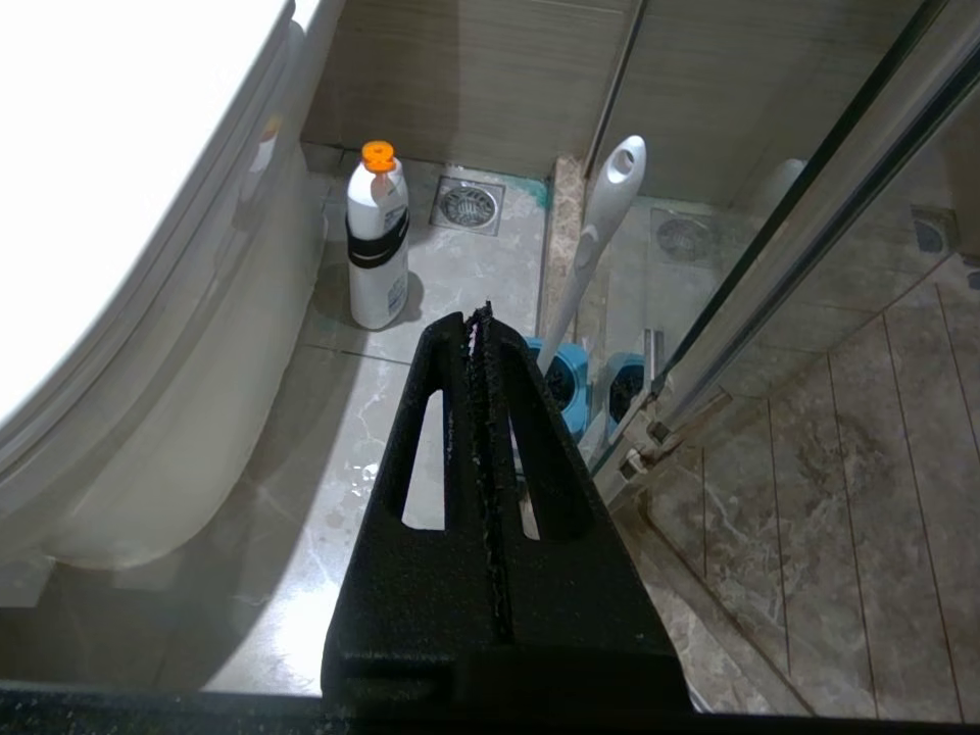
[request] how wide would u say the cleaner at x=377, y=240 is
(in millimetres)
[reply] Around 68 millimetres
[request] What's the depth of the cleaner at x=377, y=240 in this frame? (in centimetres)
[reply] Around 70.3 centimetres
